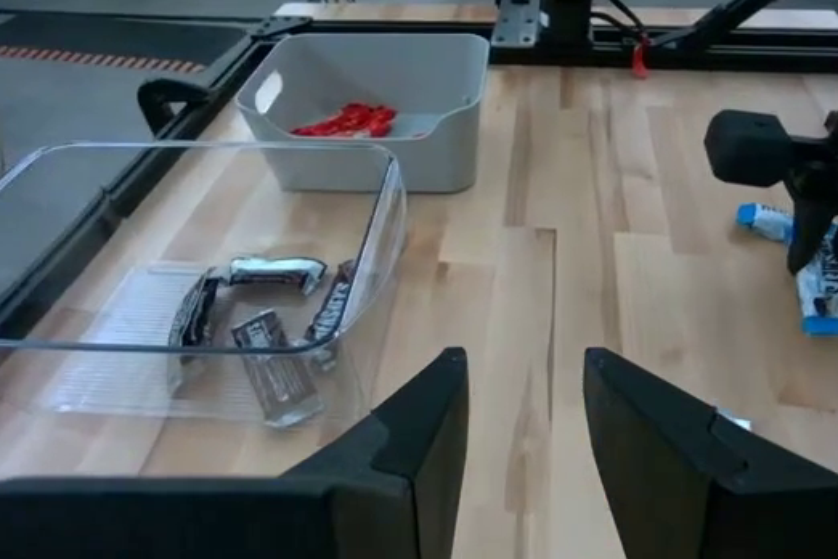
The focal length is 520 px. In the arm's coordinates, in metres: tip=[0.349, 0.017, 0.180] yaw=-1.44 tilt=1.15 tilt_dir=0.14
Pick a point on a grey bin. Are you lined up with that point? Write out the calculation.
Grey bin: at (416, 73)
Where the gripper would land if lowered straight down: below the image
Gap right in the image ~ -0.073 m
Gap up in the image ~ 0.425 m
Image right, in the arm's axes = (cos(yaw), sin(yaw)) = (cos(-1.44), sin(-1.44)) = (0.130, -0.991)
Image up, in the arm's axes = (-sin(yaw), cos(yaw)) = (0.991, 0.130)
Move = gap right * image right + gap up * image up = -0.073 * (0.130, -0.991) + 0.425 * (0.991, 0.130) = (0.412, 0.128) m
Goal = tip + move = (0.349, 0.017) + (0.412, 0.128) = (0.761, 0.145) m
Length of the move = sqrt(0.412**2 + 0.128**2) = 0.431 m
Lined up (within 0.02 m)? 0.431 >= 0.02, so no
